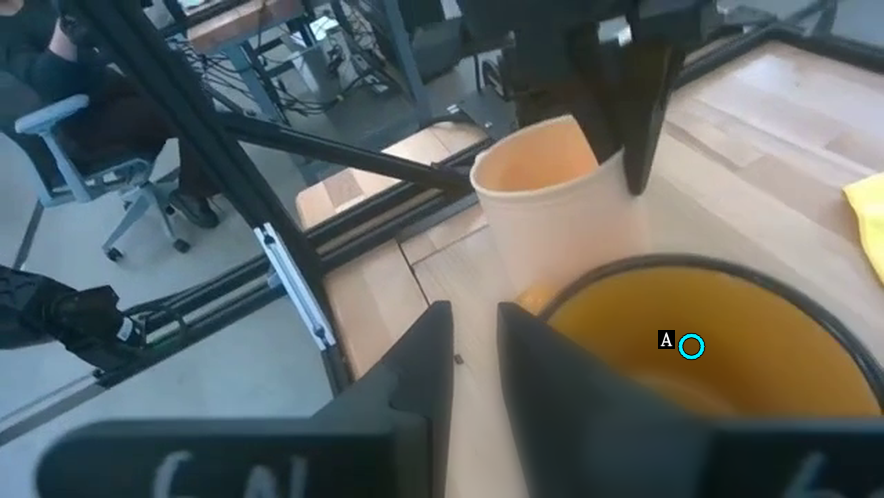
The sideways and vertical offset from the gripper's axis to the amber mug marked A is 108 millimeters right and 63 millimeters down.
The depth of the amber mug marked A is 213 millimeters.
